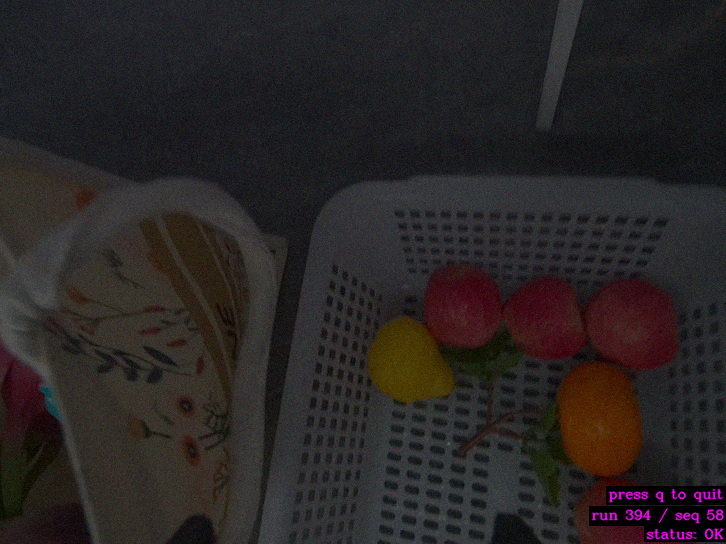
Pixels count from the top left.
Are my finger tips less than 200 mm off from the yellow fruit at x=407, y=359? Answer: no
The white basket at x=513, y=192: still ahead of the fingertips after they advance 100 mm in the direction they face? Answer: yes
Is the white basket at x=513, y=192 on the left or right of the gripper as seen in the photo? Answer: right
